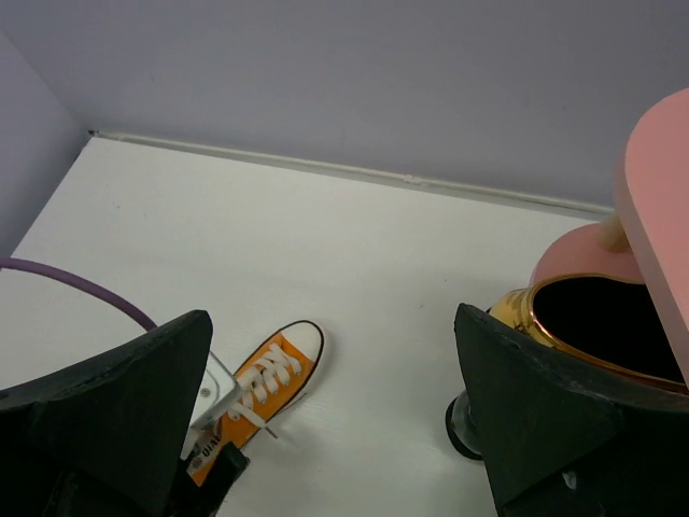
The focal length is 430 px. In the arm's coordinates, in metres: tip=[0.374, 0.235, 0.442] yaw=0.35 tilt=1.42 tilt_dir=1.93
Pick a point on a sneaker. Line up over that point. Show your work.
Sneaker: pixel (276, 374)
Where the gripper would land: (368, 460)
Offset right in the picture ≈ -0.103 m
Offset up in the picture ≈ 0.086 m
Picture right, in the arm's axes = (cos(yaw), sin(yaw)) = (cos(0.35), sin(0.35)) = (0.939, 0.343)
Picture up, in the arm's axes = (-sin(yaw), cos(yaw)) = (-0.343, 0.939)
Move = offset right × picture right + offset up × picture up = -0.103 × (0.939, 0.343) + 0.086 × (-0.343, 0.939) = (-0.126, 0.045) m
New position = tip + move = (0.374, 0.235) + (-0.126, 0.045) = (0.248, 0.280) m
Distance to move = √((-0.126)² + 0.045²) = 0.134 m
Already lined up (within 0.02 m)? 0.134 ≥ 0.02, so no
